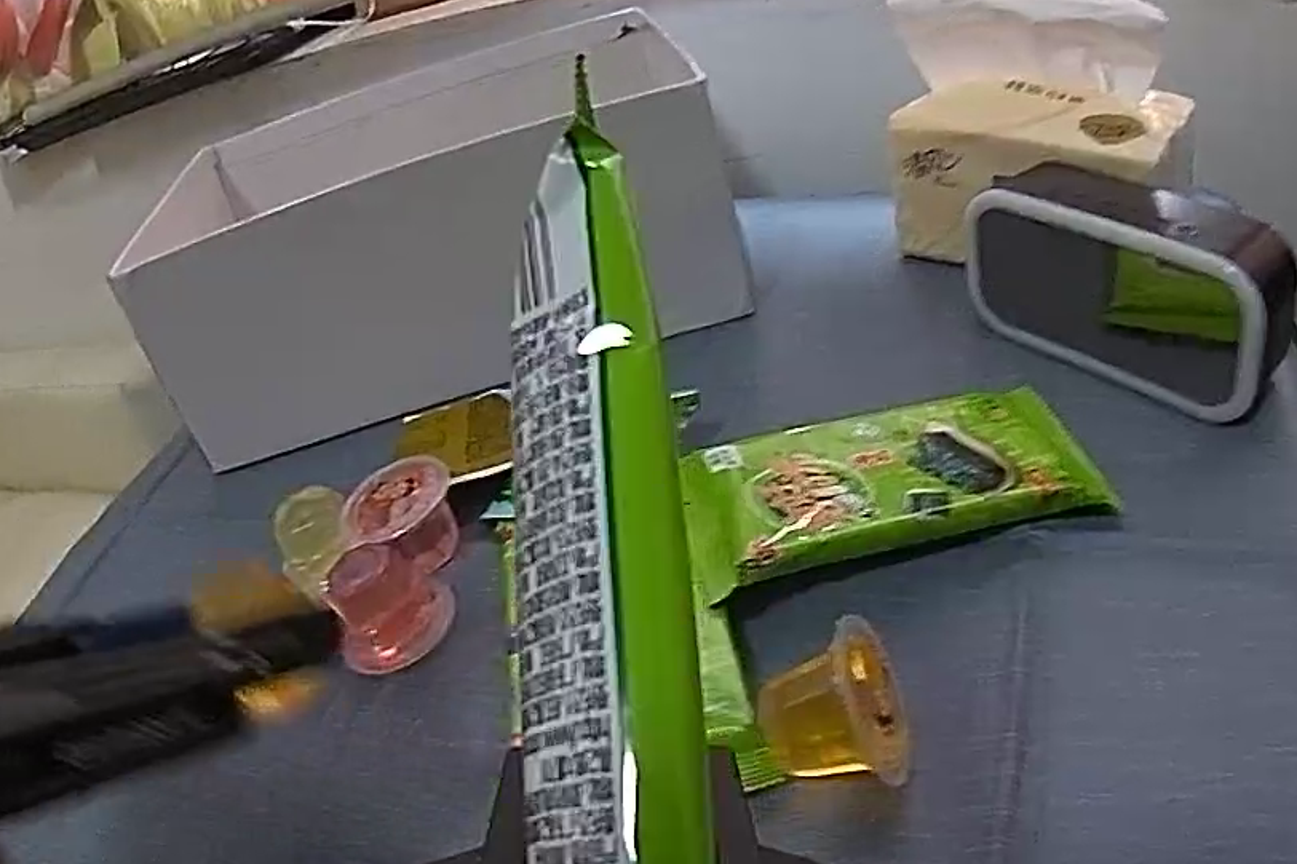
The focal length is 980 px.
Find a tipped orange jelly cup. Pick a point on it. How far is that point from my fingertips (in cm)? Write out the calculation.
Where the fingertips would meet: pixel (618, 797), depth ≈ 12.9 cm
Tipped orange jelly cup: pixel (844, 719), depth ≈ 25.1 cm
Ahead = object depth − fingertip depth = 25.1 − 12.9 = 12.2 cm
Right of the fingertips ≈ 6.1 cm
Down from the fingertips ≈ 1.4 cm
Straight-line distance = √(ahead² + right² + down²) = √(12.2² + 6.1² + 1.4²) = 13.7 cm
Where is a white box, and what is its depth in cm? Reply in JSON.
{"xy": [436, 256], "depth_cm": 42.2}
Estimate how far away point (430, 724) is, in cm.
31.8
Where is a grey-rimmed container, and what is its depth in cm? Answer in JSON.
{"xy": [1139, 296], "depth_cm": 32.6}
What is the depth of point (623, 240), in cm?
9.0
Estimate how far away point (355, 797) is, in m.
0.301
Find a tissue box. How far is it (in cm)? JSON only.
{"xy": [1043, 144], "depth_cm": 37.4}
